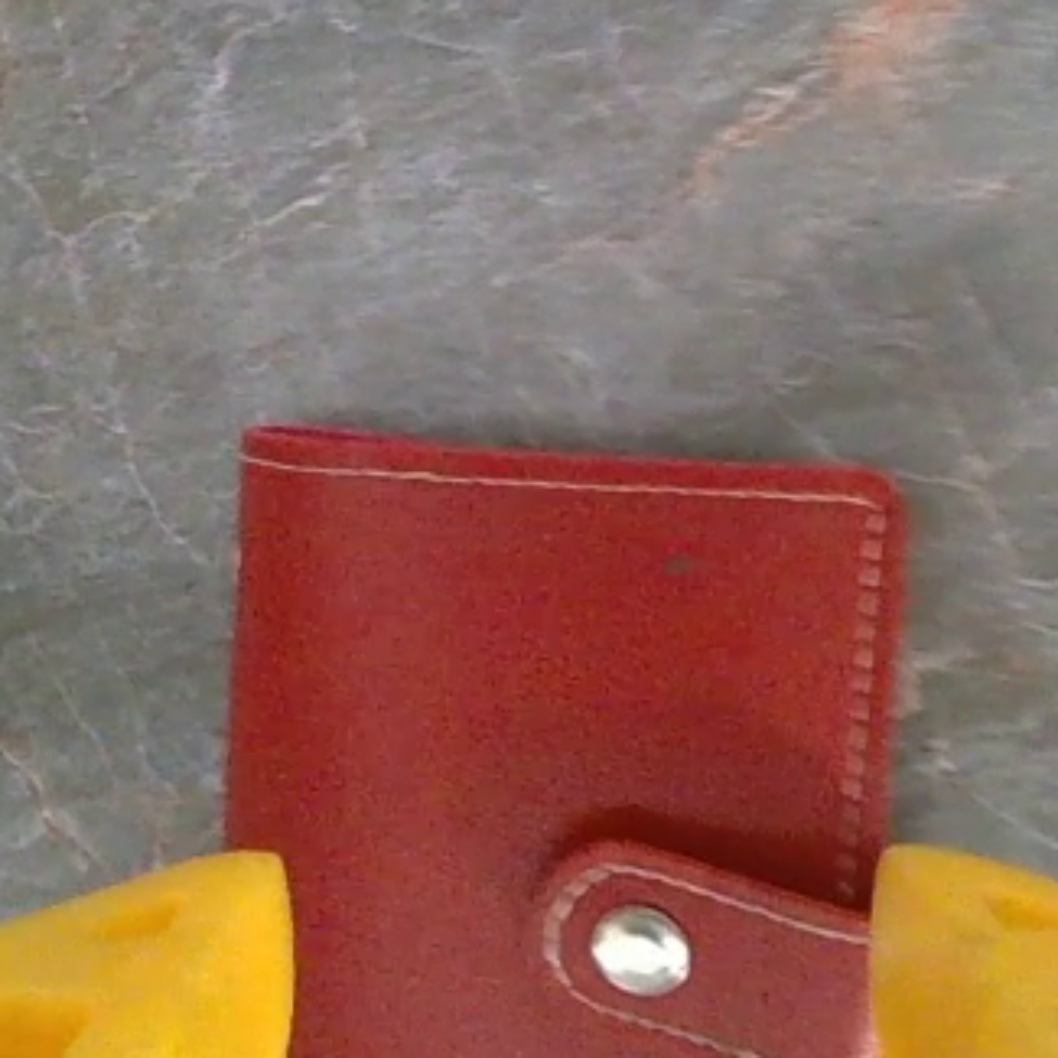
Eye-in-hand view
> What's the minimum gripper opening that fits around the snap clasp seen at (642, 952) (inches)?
Approximately 0.4 inches.
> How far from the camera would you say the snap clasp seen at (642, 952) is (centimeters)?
Approximately 13.7 centimeters.
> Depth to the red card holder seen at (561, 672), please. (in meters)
Approximately 0.141 meters.
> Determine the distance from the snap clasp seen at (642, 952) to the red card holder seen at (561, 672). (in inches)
Approximately 1.2 inches.
